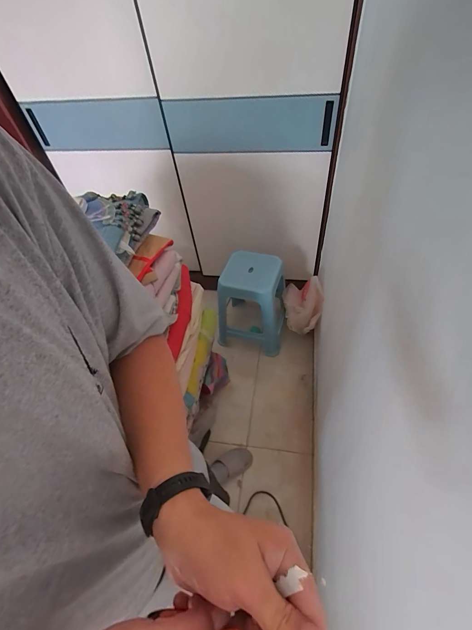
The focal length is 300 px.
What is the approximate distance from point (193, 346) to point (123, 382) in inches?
34.31

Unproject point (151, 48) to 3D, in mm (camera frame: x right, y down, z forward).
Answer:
(-335, -1060, 1265)

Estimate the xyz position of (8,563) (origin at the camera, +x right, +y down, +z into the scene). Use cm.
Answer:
(-14.2, 15.6, 18.4)

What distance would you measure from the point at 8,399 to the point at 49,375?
0.097 ft

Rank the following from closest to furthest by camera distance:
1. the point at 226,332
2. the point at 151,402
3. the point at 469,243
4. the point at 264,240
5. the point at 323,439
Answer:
the point at 151,402 < the point at 469,243 < the point at 323,439 < the point at 226,332 < the point at 264,240

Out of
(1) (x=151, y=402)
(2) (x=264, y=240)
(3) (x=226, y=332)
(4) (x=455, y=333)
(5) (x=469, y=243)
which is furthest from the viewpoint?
(2) (x=264, y=240)

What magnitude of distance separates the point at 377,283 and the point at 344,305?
229 millimetres

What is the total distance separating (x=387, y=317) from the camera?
1.078 meters

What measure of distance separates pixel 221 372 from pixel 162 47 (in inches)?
54.73

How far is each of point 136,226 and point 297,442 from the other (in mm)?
1146

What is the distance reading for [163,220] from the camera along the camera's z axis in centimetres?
183.7

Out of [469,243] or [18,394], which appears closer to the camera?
[18,394]

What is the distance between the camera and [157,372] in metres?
0.352

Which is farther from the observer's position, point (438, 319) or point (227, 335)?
point (227, 335)

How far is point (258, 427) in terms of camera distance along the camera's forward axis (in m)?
1.455

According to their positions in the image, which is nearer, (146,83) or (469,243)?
(469,243)

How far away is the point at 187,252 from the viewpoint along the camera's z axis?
1.984 metres

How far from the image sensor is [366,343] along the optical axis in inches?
47.37

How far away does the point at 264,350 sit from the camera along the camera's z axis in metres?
1.799

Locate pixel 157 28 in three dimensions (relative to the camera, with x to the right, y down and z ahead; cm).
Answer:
(-28.4, -104.6, 116.1)

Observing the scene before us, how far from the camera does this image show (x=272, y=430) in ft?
4.707

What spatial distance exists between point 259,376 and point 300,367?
24.0 cm

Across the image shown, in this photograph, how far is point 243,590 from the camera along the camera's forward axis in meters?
0.191
